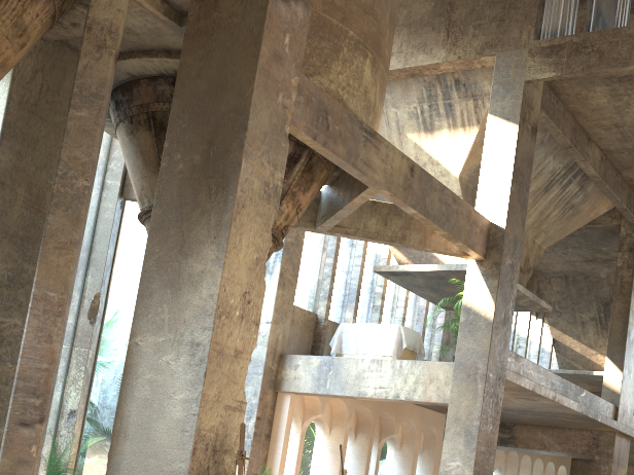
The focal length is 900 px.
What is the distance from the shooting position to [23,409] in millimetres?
8523

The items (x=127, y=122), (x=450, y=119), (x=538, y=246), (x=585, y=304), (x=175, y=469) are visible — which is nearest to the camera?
(x=175, y=469)

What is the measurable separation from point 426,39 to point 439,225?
4.78 meters

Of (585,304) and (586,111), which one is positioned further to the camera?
(585,304)

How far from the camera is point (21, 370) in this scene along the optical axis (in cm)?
861

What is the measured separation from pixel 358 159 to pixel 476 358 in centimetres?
427

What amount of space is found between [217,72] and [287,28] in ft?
2.70

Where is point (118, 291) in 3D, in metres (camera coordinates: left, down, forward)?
(12.07, 3.39, 56.66)

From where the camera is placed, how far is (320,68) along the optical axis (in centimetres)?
1164

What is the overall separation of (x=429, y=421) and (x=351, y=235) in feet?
26.0

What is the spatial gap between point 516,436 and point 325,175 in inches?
433

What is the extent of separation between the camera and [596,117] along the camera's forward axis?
57.6 feet

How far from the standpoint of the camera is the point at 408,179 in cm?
1289

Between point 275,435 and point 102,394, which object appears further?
point 102,394

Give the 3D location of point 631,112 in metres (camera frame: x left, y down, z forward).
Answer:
(-5.89, -2.33, 17.10)

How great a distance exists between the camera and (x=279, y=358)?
677 inches

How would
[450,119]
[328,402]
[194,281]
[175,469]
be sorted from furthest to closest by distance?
[328,402] → [450,119] → [194,281] → [175,469]

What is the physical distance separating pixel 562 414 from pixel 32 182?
38.6 ft

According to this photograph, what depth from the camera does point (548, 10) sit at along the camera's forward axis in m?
16.0

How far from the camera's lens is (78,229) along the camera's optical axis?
355 inches

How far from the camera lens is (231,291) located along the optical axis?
8.58 metres

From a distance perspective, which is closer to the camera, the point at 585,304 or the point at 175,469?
the point at 175,469

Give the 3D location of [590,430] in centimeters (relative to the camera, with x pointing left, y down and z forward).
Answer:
(-630, 440, 2010)
